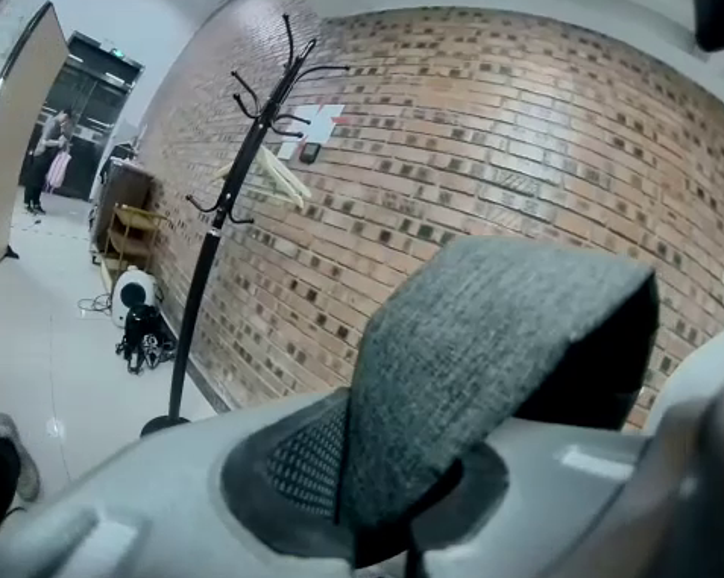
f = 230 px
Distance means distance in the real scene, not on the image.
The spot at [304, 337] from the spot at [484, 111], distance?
1.06 m
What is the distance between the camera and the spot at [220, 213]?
0.62 m
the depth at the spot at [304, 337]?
0.86 m
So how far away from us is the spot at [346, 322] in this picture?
0.79 m
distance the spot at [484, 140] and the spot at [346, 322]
0.78 m
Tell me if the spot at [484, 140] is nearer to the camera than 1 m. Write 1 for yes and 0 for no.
1
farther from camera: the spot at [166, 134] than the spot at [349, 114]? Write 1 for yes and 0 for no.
1
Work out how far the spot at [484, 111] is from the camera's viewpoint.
0.62 m
